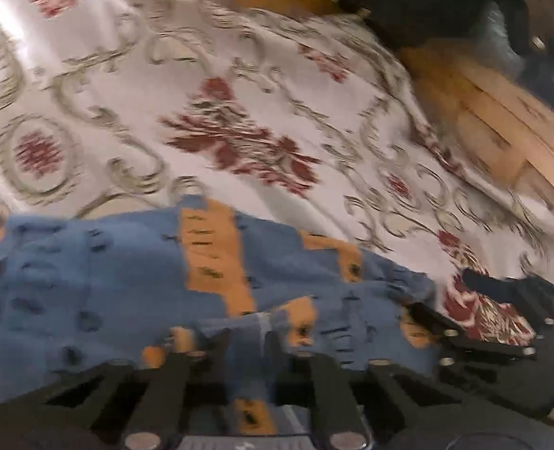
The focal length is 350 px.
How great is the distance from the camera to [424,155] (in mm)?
488

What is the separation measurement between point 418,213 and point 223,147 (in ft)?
0.784

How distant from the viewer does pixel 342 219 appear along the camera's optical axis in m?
0.323

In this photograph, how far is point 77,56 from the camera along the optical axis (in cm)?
27.5

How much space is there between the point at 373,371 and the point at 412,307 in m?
0.168

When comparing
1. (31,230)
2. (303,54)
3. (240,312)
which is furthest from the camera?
(303,54)

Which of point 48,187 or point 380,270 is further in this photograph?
point 380,270

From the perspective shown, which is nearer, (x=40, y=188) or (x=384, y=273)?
(x=40, y=188)

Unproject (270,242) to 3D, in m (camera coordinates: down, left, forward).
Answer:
(0.011, 0.004, 0.223)

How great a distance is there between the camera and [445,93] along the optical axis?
0.675 meters

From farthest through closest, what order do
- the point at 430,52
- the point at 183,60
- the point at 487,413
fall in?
the point at 430,52 > the point at 183,60 > the point at 487,413

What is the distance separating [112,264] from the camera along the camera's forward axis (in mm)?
149

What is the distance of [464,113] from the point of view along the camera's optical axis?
0.655 m

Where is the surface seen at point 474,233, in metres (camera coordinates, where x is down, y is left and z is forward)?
(0.006, -0.267, 0.422)

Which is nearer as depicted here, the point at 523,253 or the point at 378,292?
the point at 378,292

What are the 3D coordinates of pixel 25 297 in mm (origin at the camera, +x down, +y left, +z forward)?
(27, 101, 113)

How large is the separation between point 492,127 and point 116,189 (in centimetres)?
69.0

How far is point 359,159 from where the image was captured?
0.431 metres

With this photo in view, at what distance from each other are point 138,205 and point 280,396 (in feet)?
0.542

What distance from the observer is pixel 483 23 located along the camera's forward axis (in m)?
0.524

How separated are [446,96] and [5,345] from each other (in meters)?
0.817

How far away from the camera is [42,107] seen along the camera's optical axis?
22.3cm

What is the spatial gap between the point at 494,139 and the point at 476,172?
9.45 inches
